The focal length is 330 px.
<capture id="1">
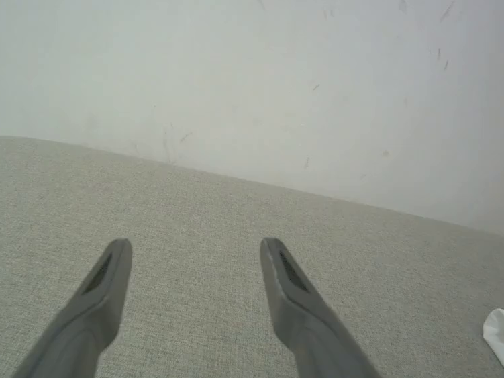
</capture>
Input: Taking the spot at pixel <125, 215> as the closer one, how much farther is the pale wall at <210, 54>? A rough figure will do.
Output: 208mm.
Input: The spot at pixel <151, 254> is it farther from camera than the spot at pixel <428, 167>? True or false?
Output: False.
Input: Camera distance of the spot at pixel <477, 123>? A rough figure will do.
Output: 582mm.
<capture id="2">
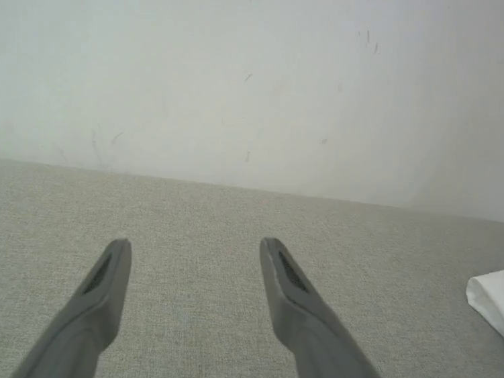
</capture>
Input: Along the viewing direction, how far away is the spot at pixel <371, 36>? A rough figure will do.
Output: 508mm.
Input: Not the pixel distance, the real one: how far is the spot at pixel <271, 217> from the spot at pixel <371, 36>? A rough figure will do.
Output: 332mm.
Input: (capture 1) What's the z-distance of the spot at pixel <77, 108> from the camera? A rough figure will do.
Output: 561mm.
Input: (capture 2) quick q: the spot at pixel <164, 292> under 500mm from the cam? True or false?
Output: True.
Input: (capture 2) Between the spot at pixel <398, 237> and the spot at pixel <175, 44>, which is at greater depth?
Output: The spot at pixel <175, 44>.
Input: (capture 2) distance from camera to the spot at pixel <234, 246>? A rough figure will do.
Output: 301mm.
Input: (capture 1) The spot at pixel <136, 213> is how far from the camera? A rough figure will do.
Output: 319mm.
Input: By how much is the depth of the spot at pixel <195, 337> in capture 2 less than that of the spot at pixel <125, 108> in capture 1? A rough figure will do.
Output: 352mm.
